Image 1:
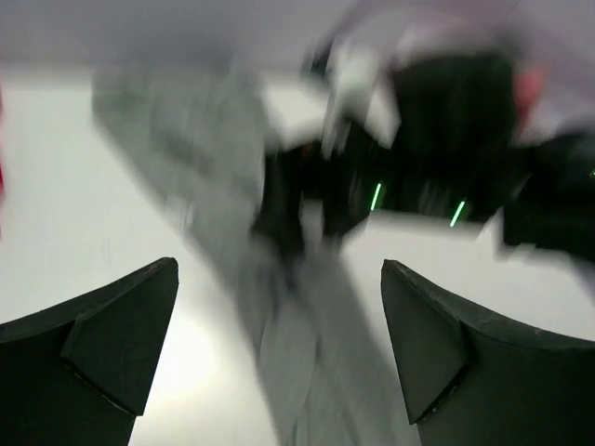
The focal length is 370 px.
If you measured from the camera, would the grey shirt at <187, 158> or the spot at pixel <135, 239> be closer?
The spot at pixel <135, 239>.
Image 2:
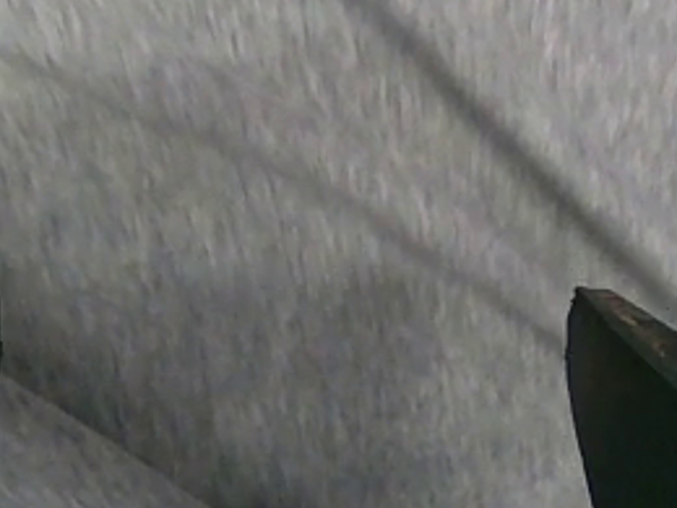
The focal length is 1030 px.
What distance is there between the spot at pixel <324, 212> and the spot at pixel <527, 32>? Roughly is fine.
~54 mm.
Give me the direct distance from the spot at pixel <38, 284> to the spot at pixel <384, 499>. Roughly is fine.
~82 mm.
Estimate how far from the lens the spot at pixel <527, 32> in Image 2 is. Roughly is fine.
~201 mm.
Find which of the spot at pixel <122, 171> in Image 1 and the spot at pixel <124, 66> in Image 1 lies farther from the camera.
The spot at pixel <124, 66> in Image 1.
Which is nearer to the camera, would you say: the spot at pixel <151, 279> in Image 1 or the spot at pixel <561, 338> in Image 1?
The spot at pixel <561, 338> in Image 1.
